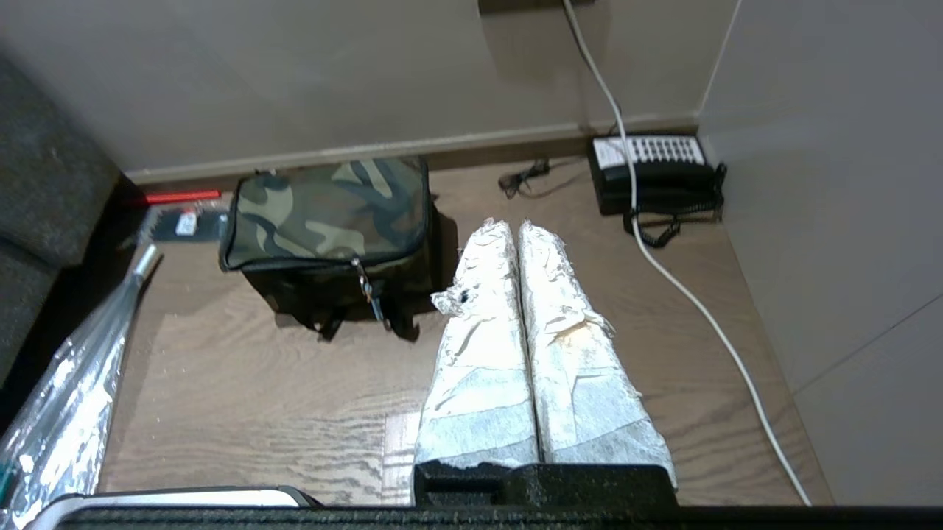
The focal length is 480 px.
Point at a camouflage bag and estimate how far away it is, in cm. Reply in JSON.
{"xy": [328, 241], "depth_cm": 70.3}
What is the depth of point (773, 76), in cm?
65.8
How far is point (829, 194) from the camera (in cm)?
56.7
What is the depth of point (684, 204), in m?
0.84
